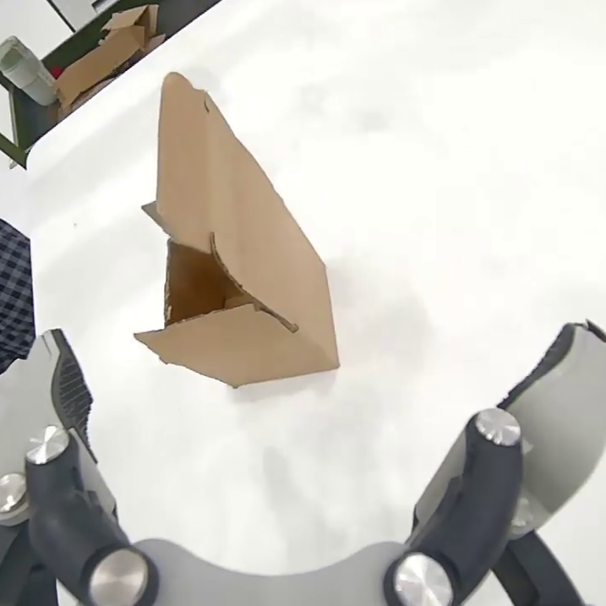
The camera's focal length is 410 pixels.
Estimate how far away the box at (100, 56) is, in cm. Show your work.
True span: about 27.3 cm
Edges: (56, 91), (157, 13)
Span in pixels = sqrt((157 - 56)^2 + (91 - 13)^2) = 128 px
Depth = focal length * true span / span in pixels = 410 * 27.3 / 128 = 87.4 cm
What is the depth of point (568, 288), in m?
0.230
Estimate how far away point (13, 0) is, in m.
2.343
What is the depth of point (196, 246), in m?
0.129
